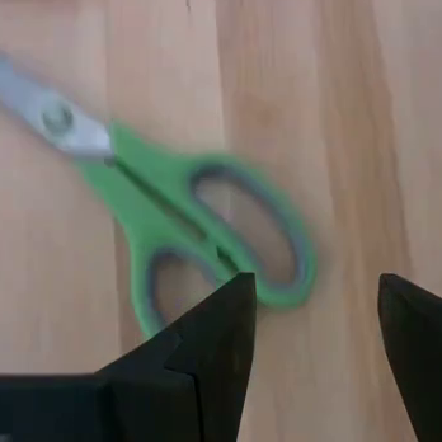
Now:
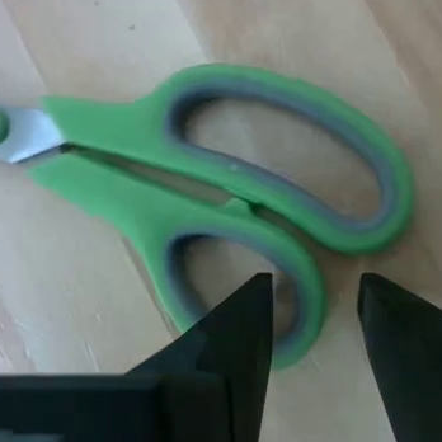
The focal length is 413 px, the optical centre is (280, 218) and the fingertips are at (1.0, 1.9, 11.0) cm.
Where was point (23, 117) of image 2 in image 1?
[86, 122]
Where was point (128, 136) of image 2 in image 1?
[160, 174]
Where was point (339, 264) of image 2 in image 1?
[259, 310]
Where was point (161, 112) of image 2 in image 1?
[189, 168]
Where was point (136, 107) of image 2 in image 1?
[175, 158]
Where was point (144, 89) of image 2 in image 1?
[179, 147]
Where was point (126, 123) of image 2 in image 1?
[163, 164]
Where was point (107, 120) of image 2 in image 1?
[152, 157]
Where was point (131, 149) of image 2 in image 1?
[159, 182]
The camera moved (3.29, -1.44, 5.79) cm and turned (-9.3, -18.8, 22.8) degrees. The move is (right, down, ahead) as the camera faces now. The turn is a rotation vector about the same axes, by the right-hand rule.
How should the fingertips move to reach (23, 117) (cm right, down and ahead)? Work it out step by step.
Same point in image 1: (86, 122)
Lens distortion: small
Without the rotation = (86, 122) rotated by (9.3, 18.8, -22.8) degrees = (195, 117)
Disparity in x = 195 − 23 = 172 px
Pixels from centre = 195 − 280 = -85 px
Depth = (focal length × move right − pixels from centre × move ahead) / disparity = (413 × 3.29 − (-85) × 5.79) / 172 = (1358.77 − (-492.15)) / 172 = 1850.92 / 172 = 10.8 cm
Right of the camera = (x − centre x) × depth / focal length = (23 − 280) × 10.8 / 413 = -6.7 cm
Down from the camera = (y − centre y) × depth / focal length = (117 − 218) × 10.8 / 413 = -2.6 cm
Offset = (right, down, depth) − fingertips = (-6.7, -2.6, 10.8) − (1.0, 1.9, 11.0) = (-7.7, -4.5, -0.2) cm
Between the fingers? no
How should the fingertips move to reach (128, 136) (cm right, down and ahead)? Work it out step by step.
Same point in image 1: (160, 174)
Lens distortion: small
Without the rotation = (160, 174) rotated by (9.3, 18.8, -22.8) degrees = (274, 132)
Disparity in x = 274 − 128 = 146 px
Pixels from centre = 274 − 280 = -6 px
Depth = (focal length × move right − pixels from centre × move ahead) / disparity = (413 × 3.29 − (-6) × 5.79) / 146 = (1358.77 − (-34.74)) / 146 = 1393.51 / 146 = 9.5 cm
Right of the camera = (x − centre x) × depth / focal length = (128 − 280) × 9.5 / 413 = -3.5 cm
Down from the camera = (y − centre y) × depth / focal length = (136 − 218) × 9.5 / 413 = -1.9 cm
Offset = (right, down, depth) − fingertips = (-3.5, -1.9, 9.5) − (1.0, 1.9, 11.0) = (-4.5, -3.8, -1.5) cm
Between the fingers? no
